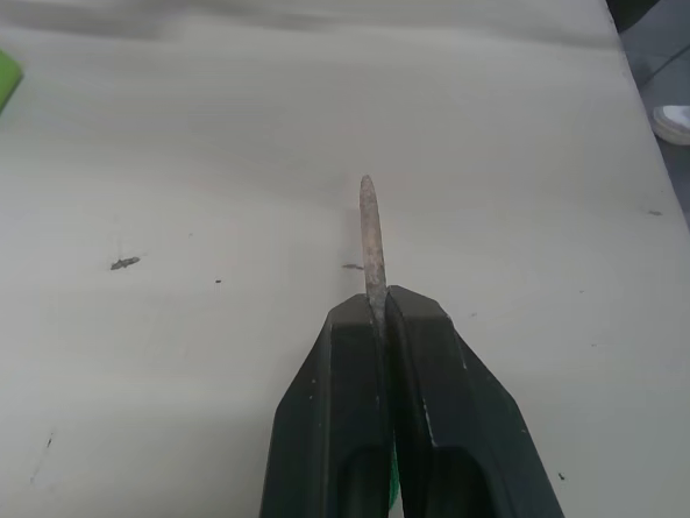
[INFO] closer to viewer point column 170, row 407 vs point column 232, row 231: point column 170, row 407
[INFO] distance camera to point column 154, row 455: 0.09 m
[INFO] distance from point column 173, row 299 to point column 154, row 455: 0.04 m
